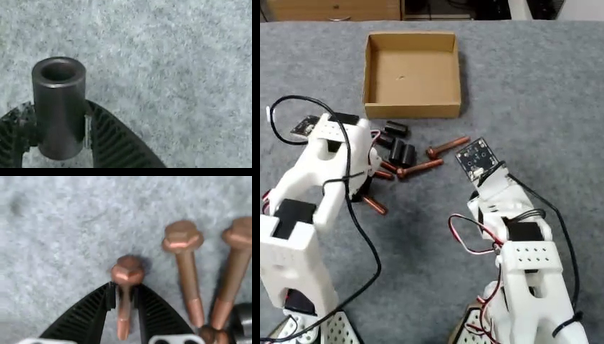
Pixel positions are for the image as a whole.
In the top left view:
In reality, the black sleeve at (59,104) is 21 mm wide.
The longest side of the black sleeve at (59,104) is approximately 42 mm.
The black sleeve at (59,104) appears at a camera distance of 113 mm.
